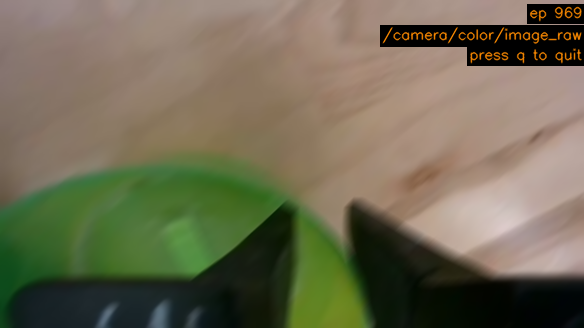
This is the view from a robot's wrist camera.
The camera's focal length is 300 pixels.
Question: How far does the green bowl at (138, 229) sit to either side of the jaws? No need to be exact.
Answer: For the green bowl at (138, 229): 72 mm to the left.

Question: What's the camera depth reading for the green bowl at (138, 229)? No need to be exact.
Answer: 117 mm or so.

